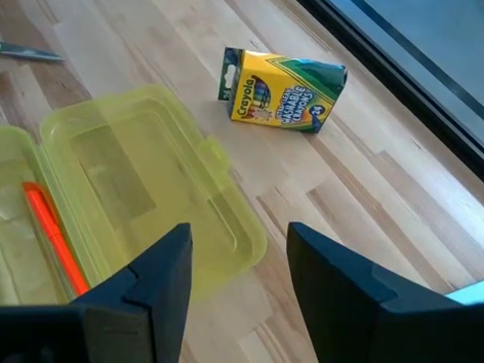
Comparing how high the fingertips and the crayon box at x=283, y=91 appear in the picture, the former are lower.
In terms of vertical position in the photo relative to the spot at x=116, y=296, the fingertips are further up.
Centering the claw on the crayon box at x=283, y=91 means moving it 5.7 centimetres to the right and 2.2 centimetres up.
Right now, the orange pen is 26.4 centimetres from the gripper tips.
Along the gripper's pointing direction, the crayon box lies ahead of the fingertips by 23.5 centimetres.
